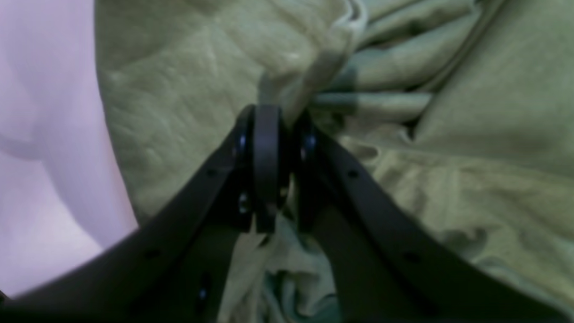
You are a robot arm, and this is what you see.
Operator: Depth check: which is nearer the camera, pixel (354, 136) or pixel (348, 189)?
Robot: Pixel (348, 189)
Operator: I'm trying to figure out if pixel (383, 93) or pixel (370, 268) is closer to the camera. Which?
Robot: Pixel (370, 268)
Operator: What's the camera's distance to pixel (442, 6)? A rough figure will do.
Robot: Around 12 centimetres
